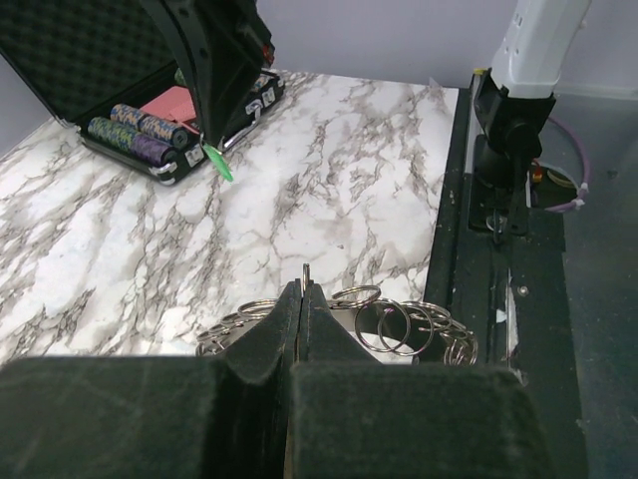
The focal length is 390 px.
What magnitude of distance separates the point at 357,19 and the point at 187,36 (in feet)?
1.733

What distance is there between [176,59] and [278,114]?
382mm

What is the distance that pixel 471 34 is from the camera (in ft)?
2.252

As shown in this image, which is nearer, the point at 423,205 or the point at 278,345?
the point at 278,345

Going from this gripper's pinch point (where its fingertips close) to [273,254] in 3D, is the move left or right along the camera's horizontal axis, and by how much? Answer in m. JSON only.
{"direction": "left", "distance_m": 0.053}

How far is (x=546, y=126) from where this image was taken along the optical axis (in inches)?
24.48

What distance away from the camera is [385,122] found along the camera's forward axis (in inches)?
25.71

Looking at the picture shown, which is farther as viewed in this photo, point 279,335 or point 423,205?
point 423,205

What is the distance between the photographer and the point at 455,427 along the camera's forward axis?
0.031 meters

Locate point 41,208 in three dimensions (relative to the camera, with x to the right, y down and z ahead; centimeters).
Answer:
(-40.6, -5.2, 55.9)

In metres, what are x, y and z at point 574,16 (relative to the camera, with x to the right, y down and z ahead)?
(0.234, -0.210, 0.357)

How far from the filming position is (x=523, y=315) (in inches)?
16.21

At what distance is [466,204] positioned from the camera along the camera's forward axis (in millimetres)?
526

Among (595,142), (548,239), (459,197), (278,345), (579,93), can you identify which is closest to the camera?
(278,345)

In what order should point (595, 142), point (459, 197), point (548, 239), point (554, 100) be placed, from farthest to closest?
point (595, 142)
point (459, 197)
point (548, 239)
point (554, 100)

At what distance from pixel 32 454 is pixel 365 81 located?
2.591ft

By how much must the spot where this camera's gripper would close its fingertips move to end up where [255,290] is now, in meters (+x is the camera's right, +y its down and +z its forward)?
(-0.070, 0.035, 0.302)

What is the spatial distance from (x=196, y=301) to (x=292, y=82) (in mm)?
494

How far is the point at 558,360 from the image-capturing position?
14.95 inches

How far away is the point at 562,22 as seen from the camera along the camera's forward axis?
361mm

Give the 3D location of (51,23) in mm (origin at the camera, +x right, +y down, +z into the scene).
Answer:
(-415, -339, 593)

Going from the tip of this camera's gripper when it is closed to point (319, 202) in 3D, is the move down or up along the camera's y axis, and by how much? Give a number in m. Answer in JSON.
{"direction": "up", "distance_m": 0.077}

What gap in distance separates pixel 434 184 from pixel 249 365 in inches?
20.37

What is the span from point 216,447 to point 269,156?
594 mm

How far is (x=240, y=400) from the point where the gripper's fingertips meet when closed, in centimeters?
10.4

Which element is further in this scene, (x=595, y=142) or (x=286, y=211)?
(x=595, y=142)

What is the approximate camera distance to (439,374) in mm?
33
